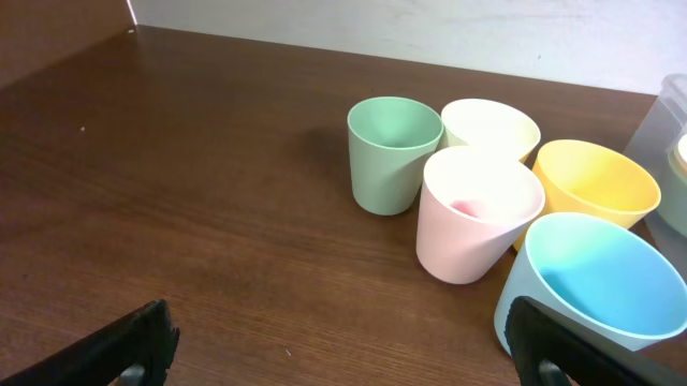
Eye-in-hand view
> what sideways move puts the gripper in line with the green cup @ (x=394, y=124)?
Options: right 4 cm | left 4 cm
right 4 cm
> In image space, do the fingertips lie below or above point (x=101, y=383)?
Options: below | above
above
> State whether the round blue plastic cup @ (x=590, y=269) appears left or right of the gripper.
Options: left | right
right
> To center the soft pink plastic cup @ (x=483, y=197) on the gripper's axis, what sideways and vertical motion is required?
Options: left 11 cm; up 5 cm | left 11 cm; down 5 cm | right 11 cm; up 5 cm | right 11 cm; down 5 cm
right 11 cm; down 5 cm
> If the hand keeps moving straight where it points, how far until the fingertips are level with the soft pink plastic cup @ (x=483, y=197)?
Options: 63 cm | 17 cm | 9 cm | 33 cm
17 cm
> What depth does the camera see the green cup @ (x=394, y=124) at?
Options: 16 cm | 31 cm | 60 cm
31 cm
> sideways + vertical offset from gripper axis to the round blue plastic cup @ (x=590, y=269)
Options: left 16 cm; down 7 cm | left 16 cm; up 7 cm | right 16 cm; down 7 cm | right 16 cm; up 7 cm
right 16 cm; down 7 cm
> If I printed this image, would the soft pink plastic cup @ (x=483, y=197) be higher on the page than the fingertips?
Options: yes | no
yes
